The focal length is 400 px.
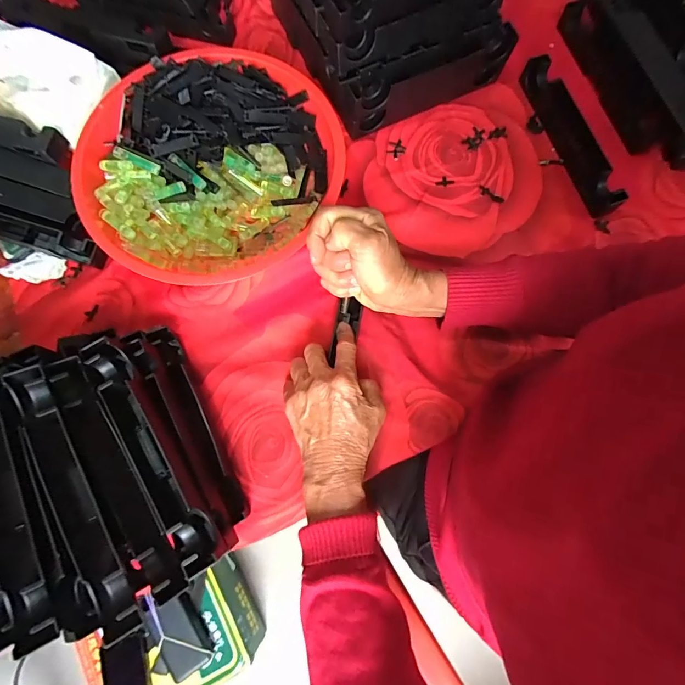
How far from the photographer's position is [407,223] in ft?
1.414

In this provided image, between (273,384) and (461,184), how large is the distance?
0.305 metres

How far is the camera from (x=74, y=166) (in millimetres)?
382

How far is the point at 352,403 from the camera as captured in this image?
0.337 m

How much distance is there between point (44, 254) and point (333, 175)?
1.037 feet

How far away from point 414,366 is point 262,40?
442 millimetres

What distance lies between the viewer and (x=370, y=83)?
42.8cm

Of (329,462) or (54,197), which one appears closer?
(329,462)

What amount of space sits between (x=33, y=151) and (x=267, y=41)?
11.65 inches

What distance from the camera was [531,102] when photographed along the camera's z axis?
47.5 centimetres

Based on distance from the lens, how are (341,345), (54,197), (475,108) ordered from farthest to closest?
(475,108) > (54,197) > (341,345)

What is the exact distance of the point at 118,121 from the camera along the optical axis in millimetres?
395

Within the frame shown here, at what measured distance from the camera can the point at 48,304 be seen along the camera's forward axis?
0.426 m

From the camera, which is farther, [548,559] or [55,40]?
[55,40]

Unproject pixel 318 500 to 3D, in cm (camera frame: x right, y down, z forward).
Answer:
(-2.0, 12.7, 32.2)

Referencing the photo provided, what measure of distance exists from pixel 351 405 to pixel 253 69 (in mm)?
350

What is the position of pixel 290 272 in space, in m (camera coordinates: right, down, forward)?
(-0.054, -0.073, 0.416)

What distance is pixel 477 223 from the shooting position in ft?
1.441

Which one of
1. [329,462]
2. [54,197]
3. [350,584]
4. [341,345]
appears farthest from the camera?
[54,197]

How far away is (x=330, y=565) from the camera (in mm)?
290

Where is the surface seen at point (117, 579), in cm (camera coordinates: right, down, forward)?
(-15.2, 16.0, 27.1)

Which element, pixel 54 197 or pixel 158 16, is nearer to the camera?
pixel 54 197

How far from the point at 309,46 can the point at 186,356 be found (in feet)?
1.218
